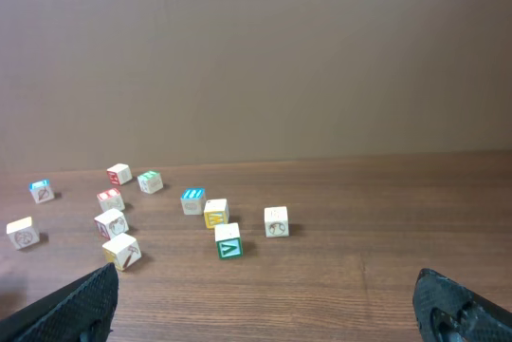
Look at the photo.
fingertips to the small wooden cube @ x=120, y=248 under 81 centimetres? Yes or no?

yes

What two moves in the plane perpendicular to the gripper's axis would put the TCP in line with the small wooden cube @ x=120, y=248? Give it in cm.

17.7 centimetres to the left, 16.7 centimetres down

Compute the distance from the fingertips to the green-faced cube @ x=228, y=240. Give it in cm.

~28.3 centimetres

